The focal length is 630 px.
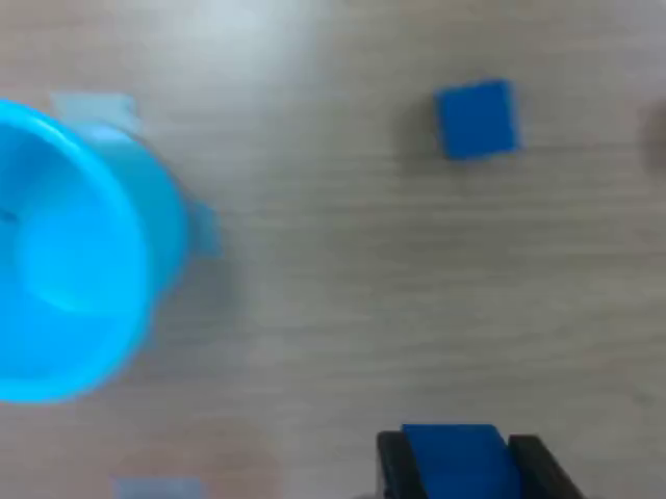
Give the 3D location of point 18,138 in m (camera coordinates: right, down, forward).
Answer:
(-0.120, -0.043, 0.245)

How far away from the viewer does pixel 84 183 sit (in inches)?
10.72

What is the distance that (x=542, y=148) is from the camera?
259 mm

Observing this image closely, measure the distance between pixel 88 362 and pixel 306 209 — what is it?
0.348ft

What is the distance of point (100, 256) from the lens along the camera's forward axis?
0.279m

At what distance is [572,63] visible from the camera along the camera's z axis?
0.251m

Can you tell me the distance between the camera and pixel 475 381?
11.16 inches

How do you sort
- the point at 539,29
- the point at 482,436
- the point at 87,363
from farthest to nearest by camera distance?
the point at 539,29 > the point at 87,363 > the point at 482,436

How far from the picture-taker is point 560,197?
26.3 centimetres

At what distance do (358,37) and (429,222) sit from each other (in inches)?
3.18

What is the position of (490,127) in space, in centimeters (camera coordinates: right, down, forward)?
(5.8, -4.5, 23.3)

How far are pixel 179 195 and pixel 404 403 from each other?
136mm

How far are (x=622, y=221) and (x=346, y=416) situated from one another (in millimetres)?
146

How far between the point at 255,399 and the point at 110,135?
0.433 feet

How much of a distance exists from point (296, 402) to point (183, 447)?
0.193 feet

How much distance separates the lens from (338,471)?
0.980 feet

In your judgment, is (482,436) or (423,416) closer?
(482,436)

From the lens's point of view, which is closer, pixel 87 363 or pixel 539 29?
pixel 87 363

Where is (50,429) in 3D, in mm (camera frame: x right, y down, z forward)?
(-134, 85, 306)

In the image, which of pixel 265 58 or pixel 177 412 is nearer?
pixel 265 58

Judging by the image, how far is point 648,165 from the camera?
25.7cm

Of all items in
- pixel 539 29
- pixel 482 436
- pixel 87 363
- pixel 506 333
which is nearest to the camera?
pixel 482 436

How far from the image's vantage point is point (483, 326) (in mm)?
278
